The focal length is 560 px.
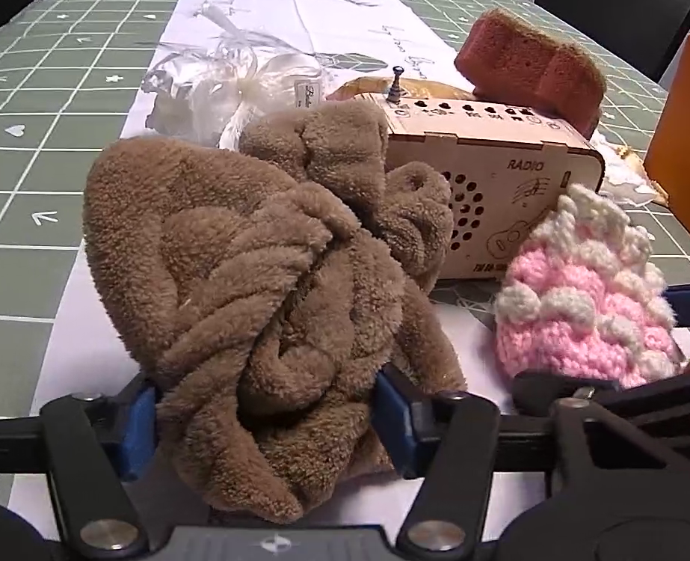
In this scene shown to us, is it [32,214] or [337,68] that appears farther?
[337,68]

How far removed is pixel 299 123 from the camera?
16.6cm

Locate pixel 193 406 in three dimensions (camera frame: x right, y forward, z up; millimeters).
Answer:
(-34, 121, -29)

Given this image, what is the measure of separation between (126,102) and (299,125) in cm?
24.3

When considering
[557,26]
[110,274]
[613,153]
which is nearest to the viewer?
[110,274]

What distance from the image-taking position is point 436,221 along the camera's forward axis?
16.7cm

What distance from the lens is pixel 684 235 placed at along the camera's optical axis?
32.9 centimetres

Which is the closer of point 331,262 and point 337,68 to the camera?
point 331,262

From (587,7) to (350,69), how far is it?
0.626m

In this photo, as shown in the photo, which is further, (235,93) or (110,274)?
(235,93)

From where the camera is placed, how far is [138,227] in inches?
5.06

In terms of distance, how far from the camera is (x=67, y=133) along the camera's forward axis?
313mm

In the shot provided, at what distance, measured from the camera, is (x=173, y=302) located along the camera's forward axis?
13.0cm

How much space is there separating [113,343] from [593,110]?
0.793 feet

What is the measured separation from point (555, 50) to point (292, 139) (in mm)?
149

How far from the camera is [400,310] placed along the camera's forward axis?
14.7cm

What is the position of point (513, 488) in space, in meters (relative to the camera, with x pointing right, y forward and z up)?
(0.058, 0.174, -0.070)

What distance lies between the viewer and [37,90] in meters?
0.356

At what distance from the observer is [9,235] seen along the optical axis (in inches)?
9.11

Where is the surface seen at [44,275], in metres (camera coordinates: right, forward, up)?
(-0.129, 0.216, 0.001)

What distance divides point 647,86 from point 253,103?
0.537 meters

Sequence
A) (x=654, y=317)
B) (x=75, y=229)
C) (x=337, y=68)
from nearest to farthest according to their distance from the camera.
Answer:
(x=654, y=317) → (x=75, y=229) → (x=337, y=68)

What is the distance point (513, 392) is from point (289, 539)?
0.503 ft
